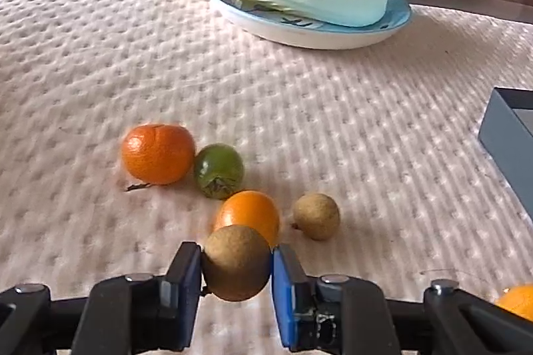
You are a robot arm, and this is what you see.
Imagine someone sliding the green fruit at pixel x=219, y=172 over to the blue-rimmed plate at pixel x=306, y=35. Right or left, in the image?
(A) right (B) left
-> (A)
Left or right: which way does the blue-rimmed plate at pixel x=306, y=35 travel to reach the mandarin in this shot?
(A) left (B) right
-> (A)
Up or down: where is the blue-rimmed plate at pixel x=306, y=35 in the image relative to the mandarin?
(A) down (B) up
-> (B)
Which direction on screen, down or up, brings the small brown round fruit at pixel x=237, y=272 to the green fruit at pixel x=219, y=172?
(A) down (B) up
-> (B)
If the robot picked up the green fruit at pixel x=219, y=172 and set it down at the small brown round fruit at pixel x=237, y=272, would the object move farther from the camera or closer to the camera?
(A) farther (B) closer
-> (B)
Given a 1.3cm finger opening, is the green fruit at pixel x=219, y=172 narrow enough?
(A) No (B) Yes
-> (A)
